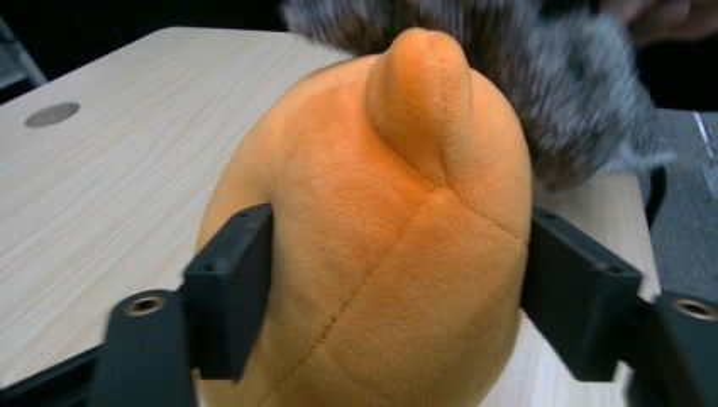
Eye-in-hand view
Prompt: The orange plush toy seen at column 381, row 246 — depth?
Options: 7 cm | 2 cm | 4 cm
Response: 7 cm

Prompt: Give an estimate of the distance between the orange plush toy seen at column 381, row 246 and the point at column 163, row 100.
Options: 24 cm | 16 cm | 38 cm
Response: 38 cm

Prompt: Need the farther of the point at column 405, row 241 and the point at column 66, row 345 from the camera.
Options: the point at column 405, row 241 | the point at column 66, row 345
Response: the point at column 66, row 345

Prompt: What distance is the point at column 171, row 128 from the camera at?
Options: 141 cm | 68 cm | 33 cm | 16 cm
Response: 33 cm

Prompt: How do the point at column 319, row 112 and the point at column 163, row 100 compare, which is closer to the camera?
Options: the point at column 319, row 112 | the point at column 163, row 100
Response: the point at column 319, row 112

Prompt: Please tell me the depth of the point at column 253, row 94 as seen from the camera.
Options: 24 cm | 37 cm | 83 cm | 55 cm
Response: 37 cm

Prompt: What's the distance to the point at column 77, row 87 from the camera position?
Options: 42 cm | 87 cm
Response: 42 cm

